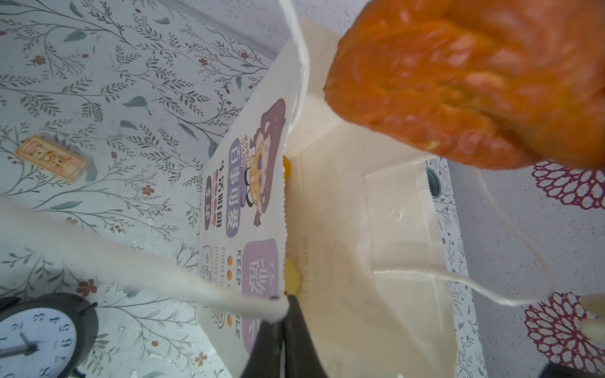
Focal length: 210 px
> Does shifting the small black clock leftward increase its distance from the gripper?
(a) No (b) Yes
b
> Determine whether a 8 cm forward translation of the gripper moves the fingertips beyond the point level with the small tan card.
(a) No (b) Yes
a
> The small tan card to the left of the fingertips?
(a) Yes (b) No
a
> Image-space vertical direction needed to move the small tan card onto the small black clock: up or down?
(a) down (b) up
a
